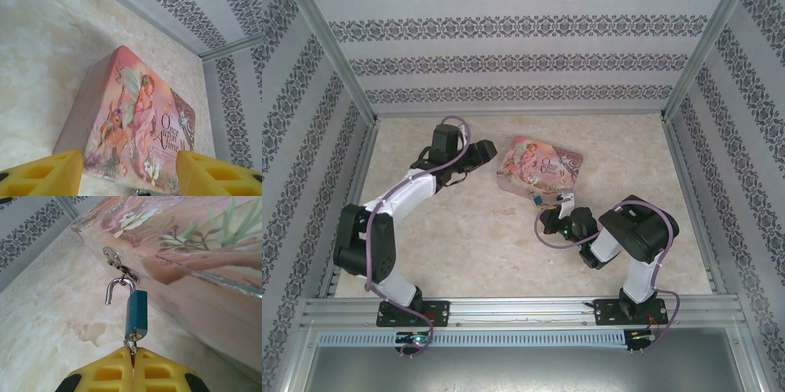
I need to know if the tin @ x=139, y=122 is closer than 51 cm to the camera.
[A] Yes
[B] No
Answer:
[A] Yes
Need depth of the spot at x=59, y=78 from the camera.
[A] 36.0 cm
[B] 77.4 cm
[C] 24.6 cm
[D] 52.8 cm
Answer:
[C] 24.6 cm
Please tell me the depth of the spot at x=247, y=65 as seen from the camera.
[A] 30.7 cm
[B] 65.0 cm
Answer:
[B] 65.0 cm
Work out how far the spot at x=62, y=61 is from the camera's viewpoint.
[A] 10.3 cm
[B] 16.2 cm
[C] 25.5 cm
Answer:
[C] 25.5 cm
